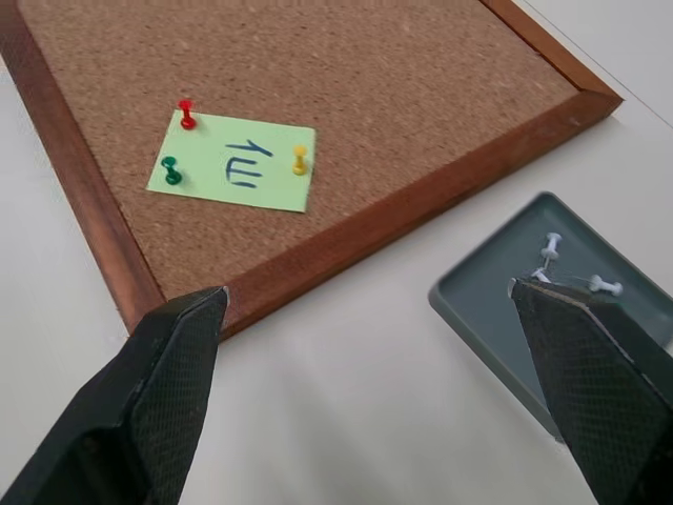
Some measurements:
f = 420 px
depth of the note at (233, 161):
8.0 in
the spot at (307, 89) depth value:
9.0 in
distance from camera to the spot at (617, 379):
2.6 in
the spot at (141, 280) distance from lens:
6.9 in
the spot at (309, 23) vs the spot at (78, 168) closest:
the spot at (78, 168)
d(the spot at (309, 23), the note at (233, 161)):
4.3 in
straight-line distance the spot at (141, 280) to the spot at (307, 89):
5.2 in
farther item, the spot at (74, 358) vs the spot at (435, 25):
the spot at (435, 25)
